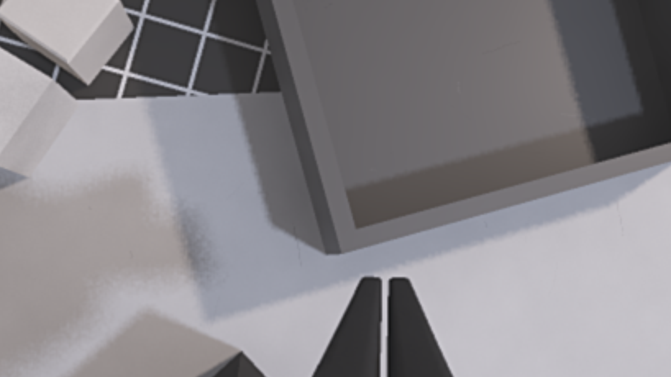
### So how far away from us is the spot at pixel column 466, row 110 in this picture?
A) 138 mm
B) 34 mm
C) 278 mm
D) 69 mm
C)

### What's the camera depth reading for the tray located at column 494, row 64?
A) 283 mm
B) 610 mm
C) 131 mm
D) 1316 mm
A)

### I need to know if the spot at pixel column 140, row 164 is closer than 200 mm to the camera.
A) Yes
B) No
B)

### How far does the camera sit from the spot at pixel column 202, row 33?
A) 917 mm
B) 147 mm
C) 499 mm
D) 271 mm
D)

